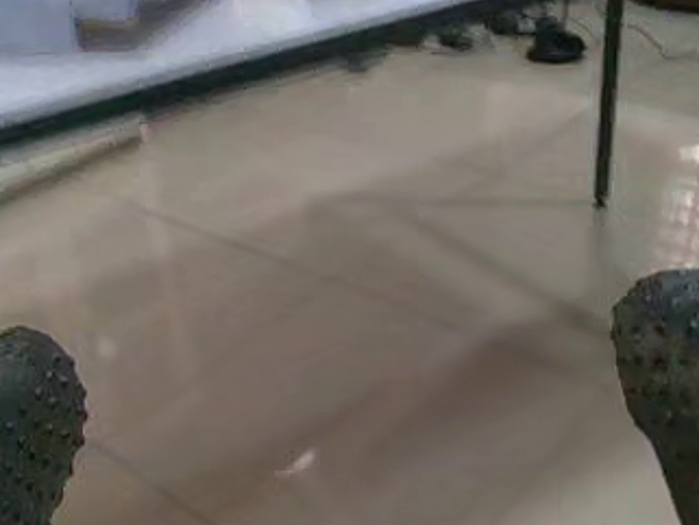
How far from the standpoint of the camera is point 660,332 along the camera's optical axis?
0.322 feet

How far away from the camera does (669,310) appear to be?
0.10m

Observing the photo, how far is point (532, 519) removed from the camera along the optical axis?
105.9cm

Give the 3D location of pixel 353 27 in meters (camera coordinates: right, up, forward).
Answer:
(0.002, 0.149, 0.571)

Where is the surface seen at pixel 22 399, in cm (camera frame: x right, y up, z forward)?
(-3.3, -1.4, 8.8)

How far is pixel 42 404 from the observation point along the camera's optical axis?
9.2cm

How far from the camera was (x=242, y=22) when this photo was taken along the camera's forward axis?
590 millimetres

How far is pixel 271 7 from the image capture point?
24.23 inches

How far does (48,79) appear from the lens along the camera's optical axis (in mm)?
517

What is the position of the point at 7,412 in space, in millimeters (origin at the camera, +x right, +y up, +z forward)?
(-33, -15, 84)

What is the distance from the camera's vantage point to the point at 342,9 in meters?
0.60

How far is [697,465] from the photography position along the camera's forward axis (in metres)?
0.09

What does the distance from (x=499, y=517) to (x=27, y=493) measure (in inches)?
40.96
